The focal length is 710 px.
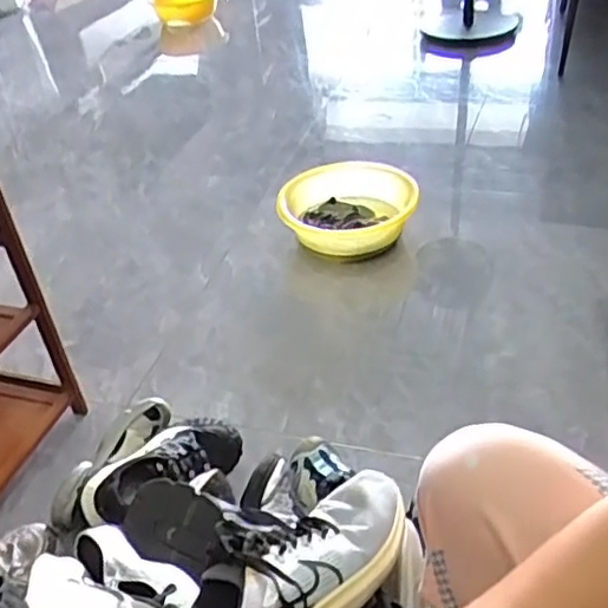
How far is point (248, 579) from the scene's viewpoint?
625 millimetres

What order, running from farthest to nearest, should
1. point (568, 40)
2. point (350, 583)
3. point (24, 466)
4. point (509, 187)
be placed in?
1. point (568, 40)
2. point (509, 187)
3. point (24, 466)
4. point (350, 583)

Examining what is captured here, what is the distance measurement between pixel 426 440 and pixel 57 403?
0.58 m

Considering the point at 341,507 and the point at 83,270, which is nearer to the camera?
the point at 341,507

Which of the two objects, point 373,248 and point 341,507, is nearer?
point 341,507

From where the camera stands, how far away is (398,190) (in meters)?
1.50

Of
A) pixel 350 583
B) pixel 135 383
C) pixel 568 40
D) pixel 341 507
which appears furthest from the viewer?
pixel 568 40

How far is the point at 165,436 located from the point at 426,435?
38.8cm

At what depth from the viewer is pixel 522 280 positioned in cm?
133.8

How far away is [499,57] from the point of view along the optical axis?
243.8cm

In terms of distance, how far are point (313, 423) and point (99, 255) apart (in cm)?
62.6

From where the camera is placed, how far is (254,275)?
1430 mm

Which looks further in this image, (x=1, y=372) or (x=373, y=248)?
(x=373, y=248)

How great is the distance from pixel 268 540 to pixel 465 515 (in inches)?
10.89

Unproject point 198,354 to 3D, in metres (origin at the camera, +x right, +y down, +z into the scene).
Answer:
(-0.187, 0.091, 1.271)

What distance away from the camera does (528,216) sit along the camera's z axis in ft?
5.06

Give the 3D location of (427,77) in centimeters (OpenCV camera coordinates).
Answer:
(41.2, -75.3, 234.8)

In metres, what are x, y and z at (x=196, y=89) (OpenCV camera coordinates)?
(-0.360, -0.721, 2.383)

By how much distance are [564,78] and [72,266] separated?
1.31 m

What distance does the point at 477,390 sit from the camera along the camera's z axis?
1137 mm

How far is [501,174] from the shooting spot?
1.56 metres

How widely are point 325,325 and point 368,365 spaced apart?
5.42 inches

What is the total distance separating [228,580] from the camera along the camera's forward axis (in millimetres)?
643
